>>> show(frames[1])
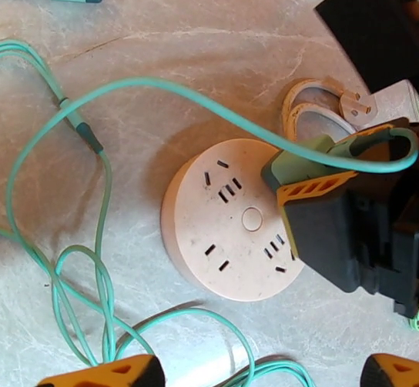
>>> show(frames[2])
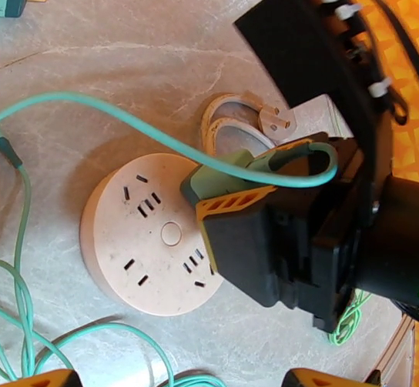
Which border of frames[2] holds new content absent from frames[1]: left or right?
right

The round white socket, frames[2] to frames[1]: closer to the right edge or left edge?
right edge

